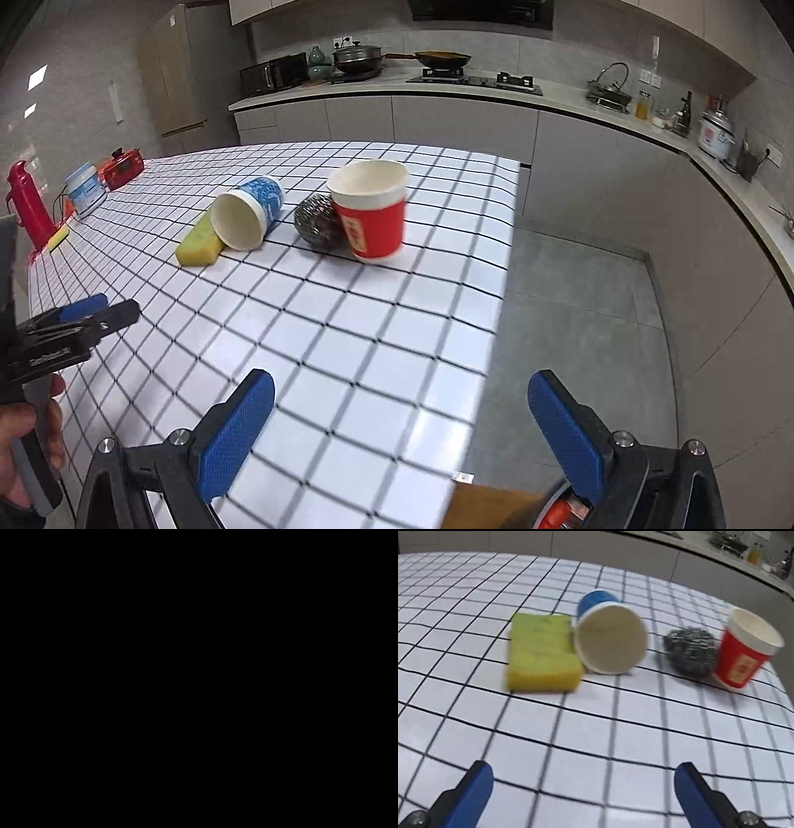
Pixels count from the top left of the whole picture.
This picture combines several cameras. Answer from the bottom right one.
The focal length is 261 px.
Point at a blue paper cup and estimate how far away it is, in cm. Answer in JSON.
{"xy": [610, 640], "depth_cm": 22.4}
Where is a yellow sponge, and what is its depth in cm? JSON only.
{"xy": [544, 654], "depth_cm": 22.0}
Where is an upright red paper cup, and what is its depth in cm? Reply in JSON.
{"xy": [746, 655], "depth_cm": 22.2}
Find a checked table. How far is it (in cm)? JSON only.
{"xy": [418, 643], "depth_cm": 24.2}
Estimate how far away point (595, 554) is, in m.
1.385
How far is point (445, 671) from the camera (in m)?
0.219
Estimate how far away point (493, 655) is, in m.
0.243
